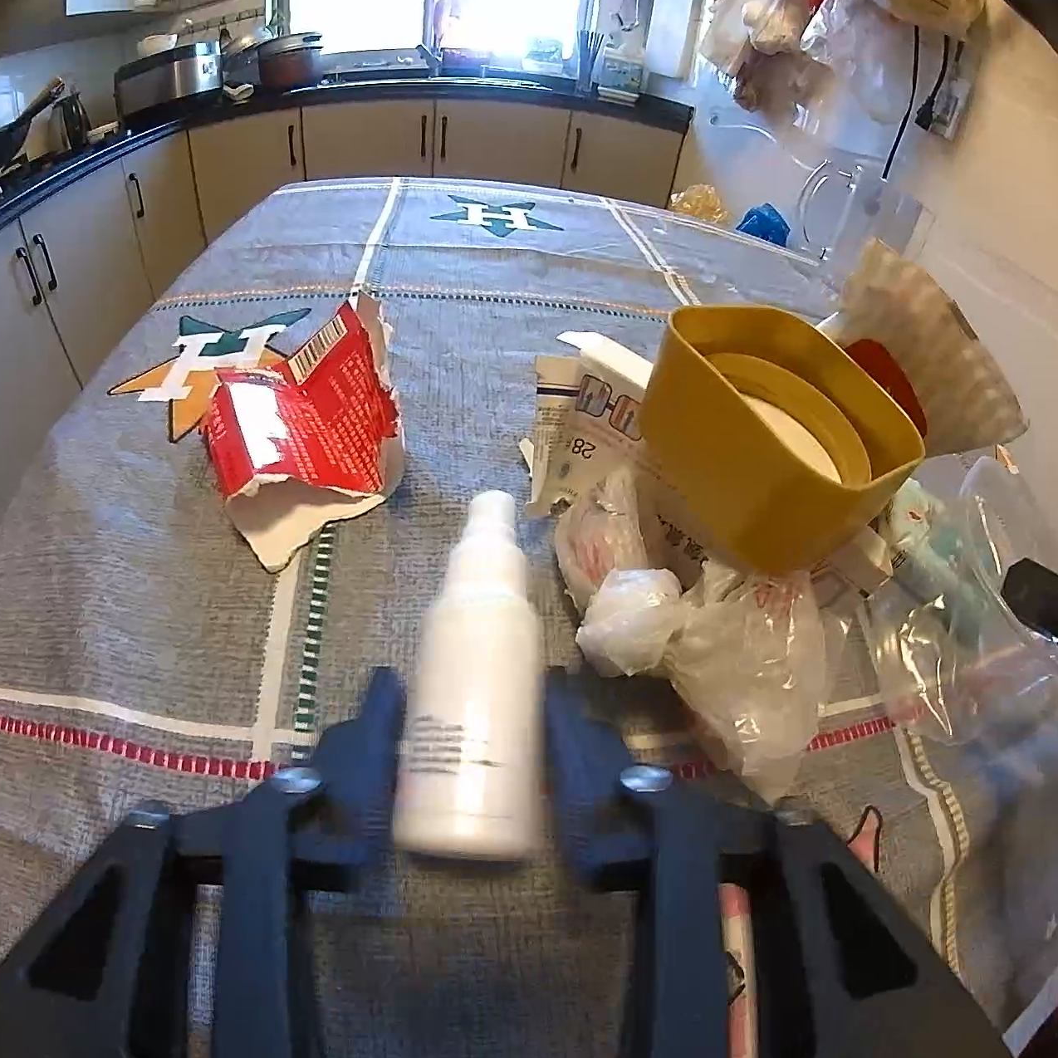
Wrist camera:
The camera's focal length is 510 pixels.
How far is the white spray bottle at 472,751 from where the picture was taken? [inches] about 3.7 in
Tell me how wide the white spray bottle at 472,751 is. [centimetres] about 2.7 cm
